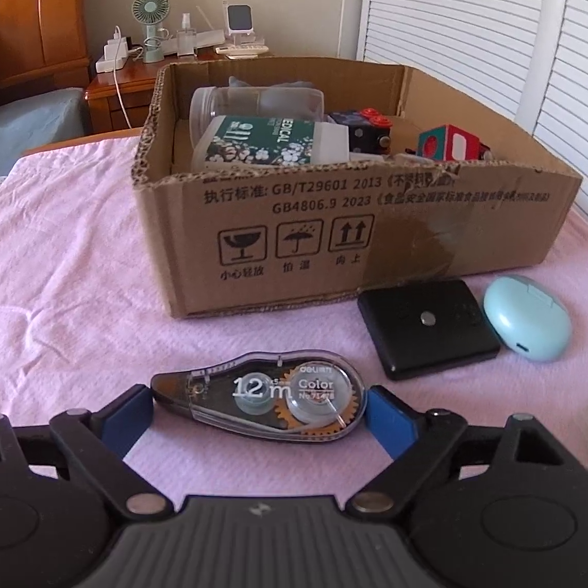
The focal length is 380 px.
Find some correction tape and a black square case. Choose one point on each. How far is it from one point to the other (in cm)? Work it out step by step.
Correction tape: pixel (294, 396), depth ≈ 14.1 cm
Black square case: pixel (428, 326), depth ≈ 17.4 cm
Difference in the image plane ≈ 7.3 cm
Depth difference = 17.4 − 14.1 = 3.3 cm
Straight-line distance = √(difference in the image plane² + depth difference²) = √(7.3² + 3.3²) = 8.0 cm
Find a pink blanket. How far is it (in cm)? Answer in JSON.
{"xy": [47, 317], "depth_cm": 18.5}
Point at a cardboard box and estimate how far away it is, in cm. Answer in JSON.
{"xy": [239, 238], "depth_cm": 15.4}
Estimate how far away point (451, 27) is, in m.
0.62
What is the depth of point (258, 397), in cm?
14.1
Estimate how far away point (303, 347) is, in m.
0.17
